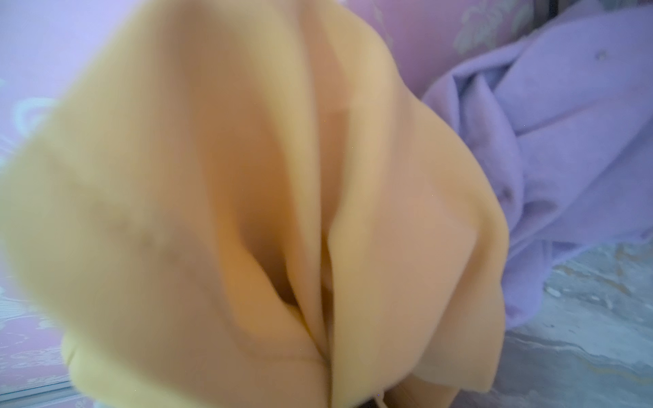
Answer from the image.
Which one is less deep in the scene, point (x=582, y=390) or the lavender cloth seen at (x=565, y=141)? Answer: The nearer one is the lavender cloth seen at (x=565, y=141).
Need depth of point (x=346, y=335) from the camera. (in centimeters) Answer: It's about 6.6 cm away.
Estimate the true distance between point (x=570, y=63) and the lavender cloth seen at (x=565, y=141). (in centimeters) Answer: roughly 3.1 cm
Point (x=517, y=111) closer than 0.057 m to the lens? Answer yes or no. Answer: no
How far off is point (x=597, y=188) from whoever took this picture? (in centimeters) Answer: 9.6 cm from the camera.
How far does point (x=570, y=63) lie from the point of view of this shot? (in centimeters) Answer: 9.5 cm, roughly.
